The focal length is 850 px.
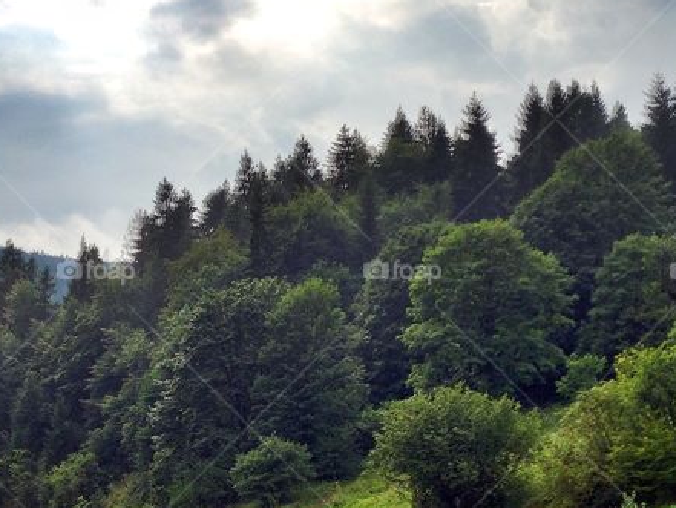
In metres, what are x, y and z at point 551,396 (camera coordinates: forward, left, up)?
(78.02, -20.07, -13.46)

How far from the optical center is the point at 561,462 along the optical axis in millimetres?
40570

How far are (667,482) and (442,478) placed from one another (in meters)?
15.3

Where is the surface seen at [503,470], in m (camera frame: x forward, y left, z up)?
(48.59, -9.80, -12.78)

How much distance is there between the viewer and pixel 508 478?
48.5 m

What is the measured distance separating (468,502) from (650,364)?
1484cm

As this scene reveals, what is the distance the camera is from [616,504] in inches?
1508

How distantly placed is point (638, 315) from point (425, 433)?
37195 millimetres

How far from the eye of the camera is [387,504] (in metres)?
57.1

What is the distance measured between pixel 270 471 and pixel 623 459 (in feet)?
138

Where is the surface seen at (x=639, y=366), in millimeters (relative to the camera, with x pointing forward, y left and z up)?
(40737, -14837, -5523)

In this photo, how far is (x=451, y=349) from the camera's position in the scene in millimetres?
77698

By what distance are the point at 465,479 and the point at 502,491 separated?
97.5 inches

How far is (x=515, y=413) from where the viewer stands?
50.3m

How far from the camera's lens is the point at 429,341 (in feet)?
260

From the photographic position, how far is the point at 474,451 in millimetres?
48350

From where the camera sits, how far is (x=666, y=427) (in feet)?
124
